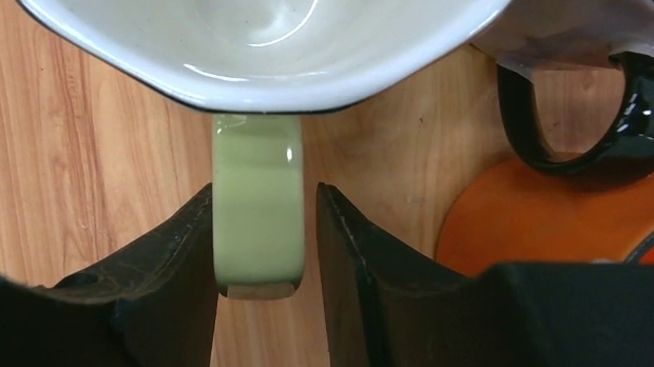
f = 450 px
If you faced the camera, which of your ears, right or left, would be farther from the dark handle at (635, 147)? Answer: right
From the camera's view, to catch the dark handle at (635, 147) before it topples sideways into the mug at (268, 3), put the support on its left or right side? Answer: left
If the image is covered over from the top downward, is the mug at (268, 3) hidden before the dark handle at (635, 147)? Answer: yes
